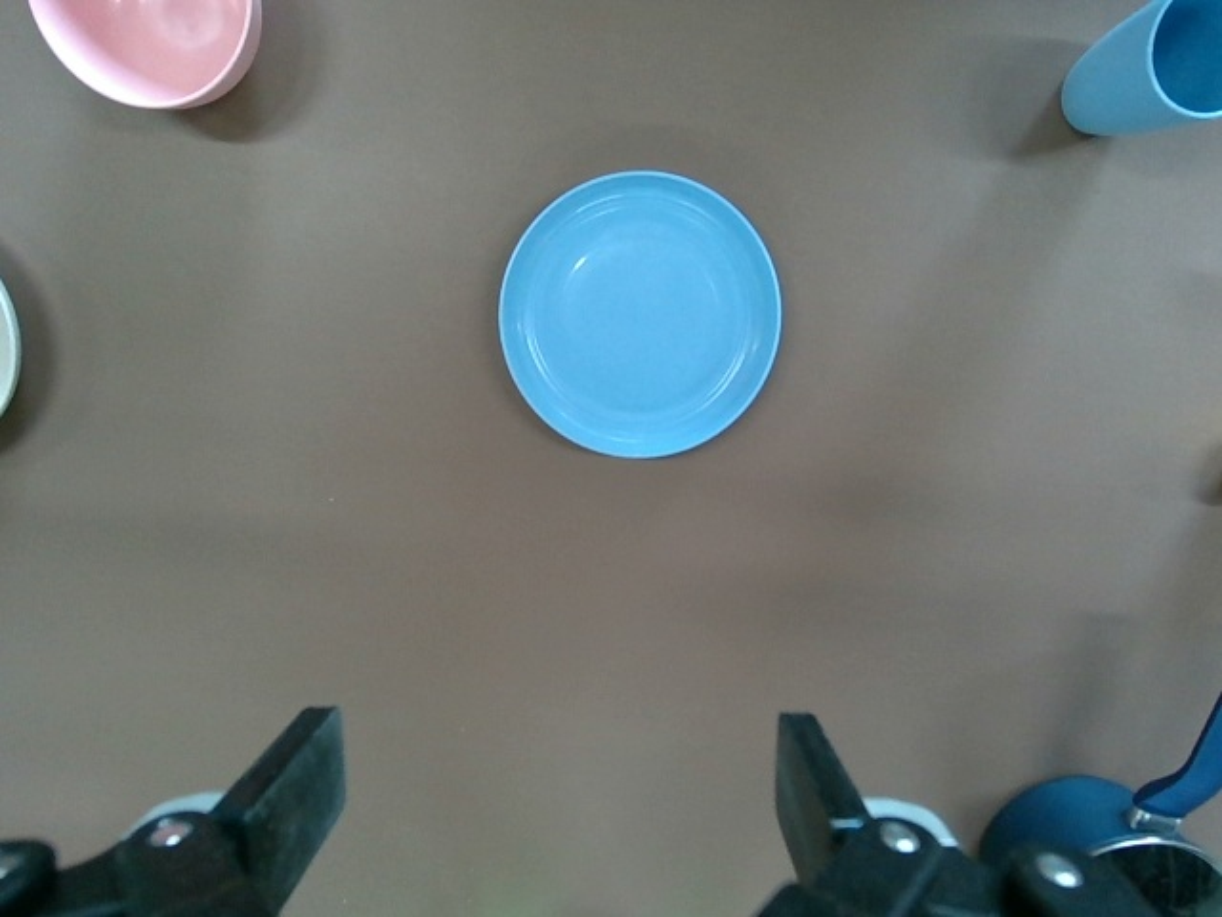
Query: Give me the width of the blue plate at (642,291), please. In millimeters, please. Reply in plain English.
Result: In reality, the blue plate at (642,291) is 199 mm wide.
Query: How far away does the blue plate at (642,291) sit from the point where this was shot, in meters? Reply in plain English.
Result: The blue plate at (642,291) lies at roughly 0.536 m from the camera.
